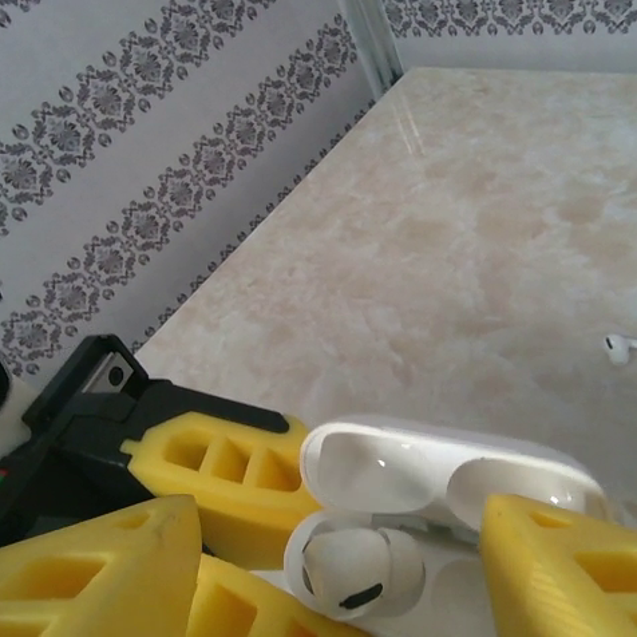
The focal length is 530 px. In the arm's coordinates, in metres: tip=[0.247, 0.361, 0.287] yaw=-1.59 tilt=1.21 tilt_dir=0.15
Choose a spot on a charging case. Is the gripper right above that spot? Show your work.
Charging case: pixel (419, 479)
Spot straight below the gripper: (365, 541)
Gap right in the picture ≈ 0.012 m
Gap up in the picture ≈ 0.010 m
Picture right, in the arm's axes = (cos(yaw), sin(yaw)) = (cos(-1.59), sin(-1.59)) = (-0.019, -1.000)
Picture up, in the arm's axes = (-sin(yaw), cos(yaw)) = (1.000, -0.019)
Move = gap right · picture right + gap up · picture up = 0.012 · (-0.019, -1.000) + 0.010 · (1.000, -0.019) = (0.010, -0.012) m
Target = tip + move = (0.247, 0.361) + (0.010, -0.012) = (0.257, 0.349) m
Length of the move = √(0.010² + (-0.012)²) = 0.016 m
Lined up (within 0.02 m)? 0.016 < 0.02, so yes
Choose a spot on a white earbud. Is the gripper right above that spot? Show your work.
White earbud: pixel (618, 345)
Spot straight below the gripper: (365, 541)
Gap right in the picture ≈ 0.101 m
Gap up in the picture ≈ 0.196 m
Picture right, in the arm's axes = (cos(yaw), sin(yaw)) = (cos(-1.59), sin(-1.59)) = (-0.019, -1.000)
Picture up, in the arm's axes = (-sin(yaw), cos(yaw)) = (1.000, -0.019)
Move = gap right · picture right + gap up · picture up = 0.101 · (-0.019, -1.000) + 0.196 · (1.000, -0.019) = (0.194, -0.105) m
Target = tip + move = (0.247, 0.361) + (0.194, -0.105) = (0.441, 0.256) m
Length of the move = √(0.194² + (-0.105)²) = 0.221 m
Lined up (within 0.02 m)? 0.221 ≥ 0.02, so no
